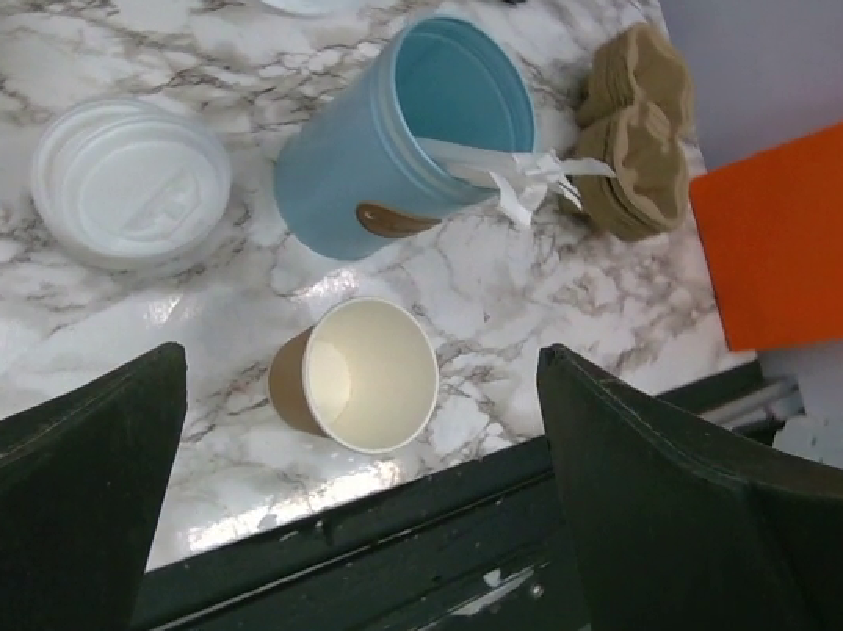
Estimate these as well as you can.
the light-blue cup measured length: 18.3 cm
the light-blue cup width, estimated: 9.5 cm
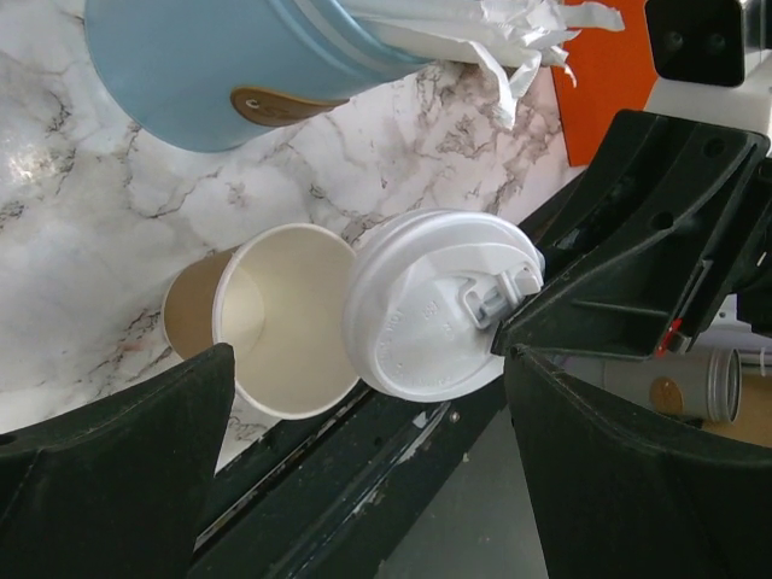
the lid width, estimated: 6.3 cm
